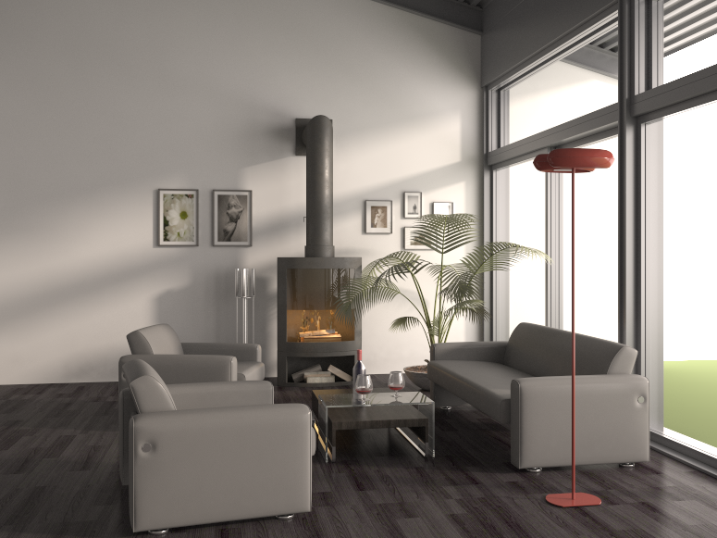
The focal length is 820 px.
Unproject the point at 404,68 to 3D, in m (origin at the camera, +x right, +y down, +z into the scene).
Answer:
(0.49, -2.13, 8.69)

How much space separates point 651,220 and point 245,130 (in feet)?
14.4

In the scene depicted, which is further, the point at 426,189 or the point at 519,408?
the point at 426,189

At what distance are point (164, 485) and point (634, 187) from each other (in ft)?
12.1

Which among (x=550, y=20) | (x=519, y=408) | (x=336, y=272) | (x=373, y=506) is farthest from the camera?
(x=336, y=272)

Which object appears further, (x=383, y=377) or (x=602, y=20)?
(x=383, y=377)

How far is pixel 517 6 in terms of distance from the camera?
768cm

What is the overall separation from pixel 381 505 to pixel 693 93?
3008 mm

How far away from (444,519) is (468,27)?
20.4 feet

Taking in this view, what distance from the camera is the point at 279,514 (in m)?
3.91

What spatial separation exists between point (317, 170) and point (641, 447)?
13.9 ft

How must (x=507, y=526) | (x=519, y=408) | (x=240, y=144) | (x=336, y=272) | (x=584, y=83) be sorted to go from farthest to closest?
(x=584, y=83) > (x=240, y=144) > (x=336, y=272) > (x=519, y=408) > (x=507, y=526)

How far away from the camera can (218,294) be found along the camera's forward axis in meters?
8.42

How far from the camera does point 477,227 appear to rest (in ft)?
29.0

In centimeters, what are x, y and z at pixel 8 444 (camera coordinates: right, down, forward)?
(-232, 117, 556)

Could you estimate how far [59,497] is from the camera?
4.35m

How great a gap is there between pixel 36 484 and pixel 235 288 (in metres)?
3.67

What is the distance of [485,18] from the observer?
866 cm

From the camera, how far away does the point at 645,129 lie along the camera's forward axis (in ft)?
18.3

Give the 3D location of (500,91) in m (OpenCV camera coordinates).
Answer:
(1.52, -1.90, 8.71)

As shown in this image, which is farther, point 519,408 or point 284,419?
point 519,408

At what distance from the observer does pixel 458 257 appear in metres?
8.82

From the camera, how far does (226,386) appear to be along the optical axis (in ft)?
15.2
